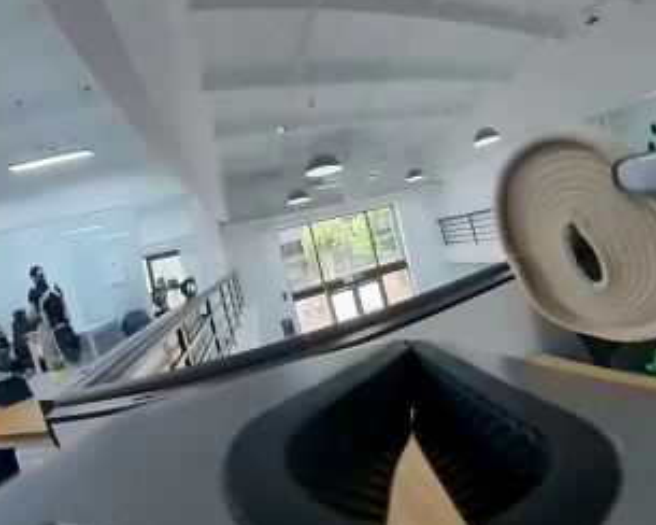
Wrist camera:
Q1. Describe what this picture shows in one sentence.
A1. A tilted view from a gripper camera shows a bright white indoor space with dome-shaped ceiling lamps, railings, tall windows with greenery outside, and a rolled-up beige material on the right.

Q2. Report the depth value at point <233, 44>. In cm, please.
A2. 345

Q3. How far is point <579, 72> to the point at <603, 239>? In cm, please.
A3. 643

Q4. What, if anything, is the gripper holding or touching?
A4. A gripper part at the right edge appears to be touching or holding a beige rolled-up material.

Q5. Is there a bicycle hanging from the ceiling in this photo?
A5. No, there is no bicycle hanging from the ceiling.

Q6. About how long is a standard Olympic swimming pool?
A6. 50 metres

